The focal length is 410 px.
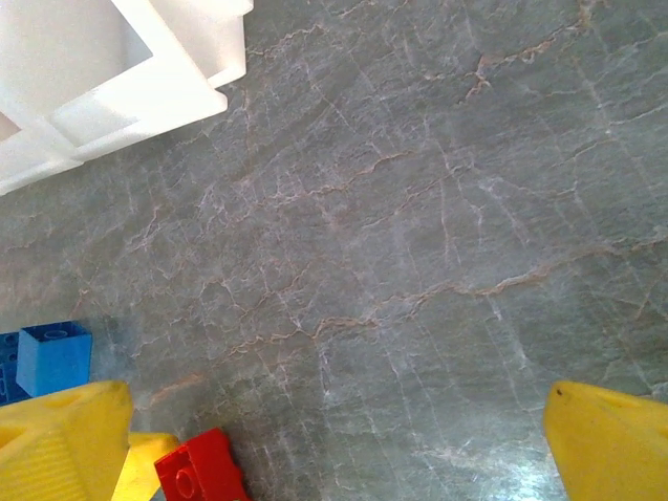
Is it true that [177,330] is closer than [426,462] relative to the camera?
No

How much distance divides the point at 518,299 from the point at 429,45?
0.300 feet

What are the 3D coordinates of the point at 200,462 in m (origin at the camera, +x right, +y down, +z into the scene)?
(-0.060, 0.096, 0.186)

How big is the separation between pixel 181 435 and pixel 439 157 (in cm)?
19.9

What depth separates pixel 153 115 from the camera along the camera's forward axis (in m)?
0.178

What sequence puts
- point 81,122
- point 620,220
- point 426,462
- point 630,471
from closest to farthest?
point 630,471
point 620,220
point 426,462
point 81,122

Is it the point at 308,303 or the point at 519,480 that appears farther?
the point at 308,303

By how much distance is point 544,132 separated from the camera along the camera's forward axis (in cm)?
12.2

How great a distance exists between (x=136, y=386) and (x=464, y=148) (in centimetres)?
23.2

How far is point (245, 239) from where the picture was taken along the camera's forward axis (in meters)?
0.195

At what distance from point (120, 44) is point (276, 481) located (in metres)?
0.259

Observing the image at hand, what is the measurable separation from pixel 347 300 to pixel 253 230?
0.195 ft

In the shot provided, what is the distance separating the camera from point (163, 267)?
0.233m

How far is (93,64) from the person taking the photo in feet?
0.759

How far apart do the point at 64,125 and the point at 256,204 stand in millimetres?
110

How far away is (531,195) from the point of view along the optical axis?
0.409 feet

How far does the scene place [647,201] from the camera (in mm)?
108

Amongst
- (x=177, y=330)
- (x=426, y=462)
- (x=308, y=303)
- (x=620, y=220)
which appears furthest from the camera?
(x=177, y=330)

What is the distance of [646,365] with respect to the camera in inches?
4.30

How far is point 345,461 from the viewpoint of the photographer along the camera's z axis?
165mm

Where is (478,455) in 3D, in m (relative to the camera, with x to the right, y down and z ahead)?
(0.048, 0.068, 0.135)

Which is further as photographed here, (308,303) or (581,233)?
(308,303)

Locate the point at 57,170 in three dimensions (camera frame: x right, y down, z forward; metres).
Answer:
(-0.166, -0.048, 0.245)
